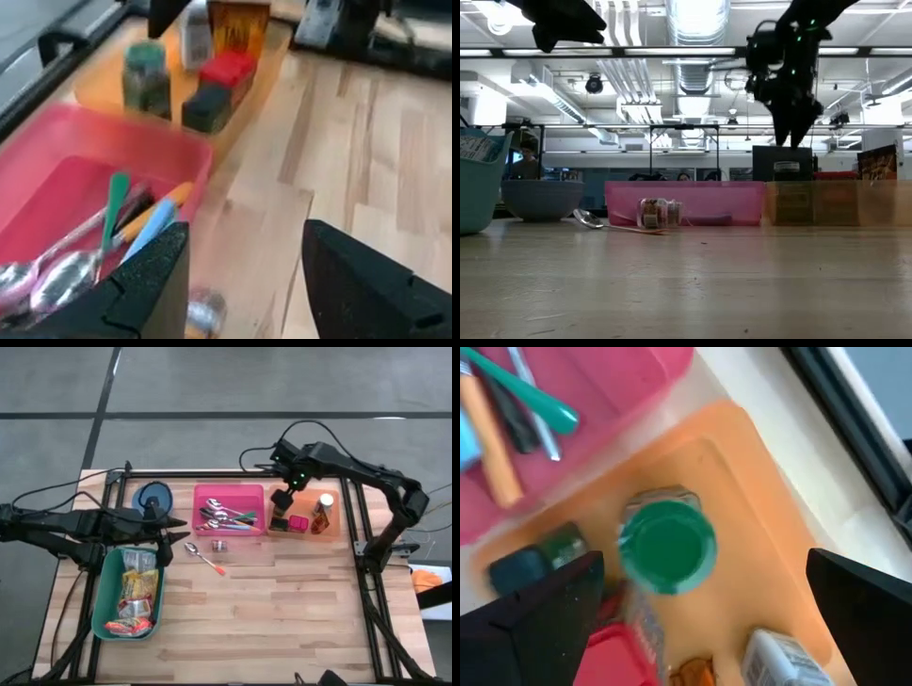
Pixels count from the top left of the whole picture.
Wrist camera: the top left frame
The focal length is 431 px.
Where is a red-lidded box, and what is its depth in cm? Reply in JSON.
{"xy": [226, 70], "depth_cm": 47.9}
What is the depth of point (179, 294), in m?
0.085
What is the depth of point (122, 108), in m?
0.458
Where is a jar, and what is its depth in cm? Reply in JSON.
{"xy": [145, 77], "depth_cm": 45.3}
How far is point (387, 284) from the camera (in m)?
0.070
